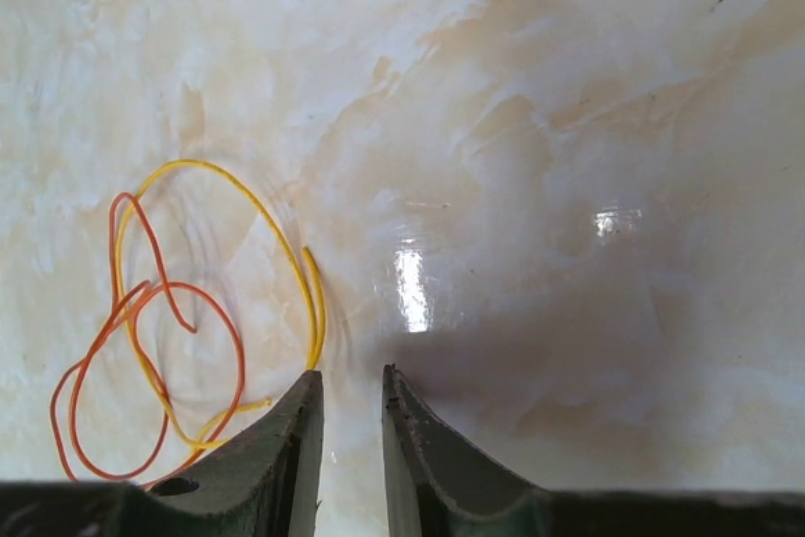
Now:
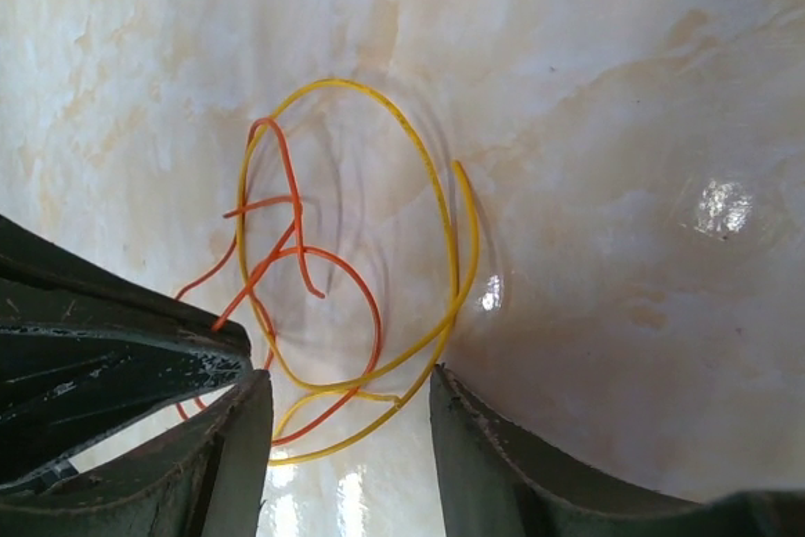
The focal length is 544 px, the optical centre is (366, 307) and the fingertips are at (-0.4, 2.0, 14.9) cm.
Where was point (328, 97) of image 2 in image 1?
[167, 177]
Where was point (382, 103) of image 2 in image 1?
[210, 168]
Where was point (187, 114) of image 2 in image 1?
[60, 218]
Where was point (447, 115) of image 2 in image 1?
[251, 168]
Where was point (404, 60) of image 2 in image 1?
[213, 134]
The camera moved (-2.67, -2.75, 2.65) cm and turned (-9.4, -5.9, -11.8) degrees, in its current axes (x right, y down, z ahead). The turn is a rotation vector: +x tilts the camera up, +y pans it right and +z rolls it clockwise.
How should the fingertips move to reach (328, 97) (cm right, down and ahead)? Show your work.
In image 1: (167, 177)
Lens distortion: small
Corrected for the turn = (167, 177) rotated by (9.4, 5.9, 11.8) degrees = (259, 50)
Shift in x = 259 − 328 = -69 px
Pixels from centre = 259 − 366 = -107 px
Depth = (focal length × move right − pixels from centre × move ahead) / shift = (544 × (-2.67) − (-107) × 2.65) / (-69) = (-1452.48 − (-283.55)) / (-69) = -1168.93 / (-69) = 16.9 cm
Right of the camera = (x − centre x) × depth / focal length = (328 − 366) × 16.9 / 544 = -1.2 cm
Down from the camera = (y − centre y) × depth / focal length = (97 − 307) × 16.9 / 544 = -6.5 cm
From the fingertips = (right, down, depth) − fingertips = (-1.2, -6.5, 16.9) − (-0.4, 2.0, 14.9) = (-0.8, -8.5, 2.0) cm
Between the fingers? no
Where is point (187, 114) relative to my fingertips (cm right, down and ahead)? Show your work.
In image 1: (60, 218)
Lens distortion: small
Corrected for the turn = (60, 218) rotated by (9.4, 5.9, 11.8) degrees = (150, 74)
Shift in y = 74 − 114 = -40 px
Pixels from centre = 74 − 307 = -233 px
Depth = (focal length × move down − pixels from centre × move ahead) / shift = (544 × (-2.75) − (-233) × 2.65) / (-40) = (-1496 − (-617.45)) / (-40) = -878.55 / (-40) = 22.0 cm
Right of the camera = (x − centre x) × depth / focal length = (187 − 366) × 22.0 / 544 = -7.2 cm
Down from the camera = (y − centre y) × depth / focal length = (114 − 307) × 22.0 / 544 = -7.8 cm
From the fingertips = (right, down, depth) − fingertips = (-7.2, -7.8, 22.0) − (-0.4, 2.0, 14.9) = (-6.8, -9.8, 7.1) cm
Between the fingers? no
